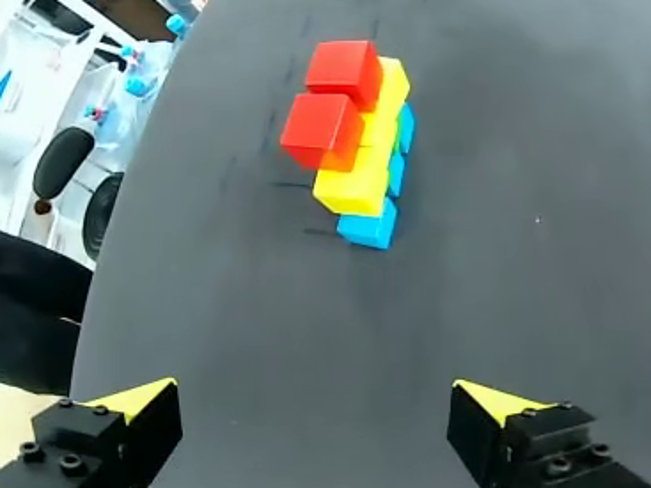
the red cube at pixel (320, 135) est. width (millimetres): 39
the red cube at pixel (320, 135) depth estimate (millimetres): 171
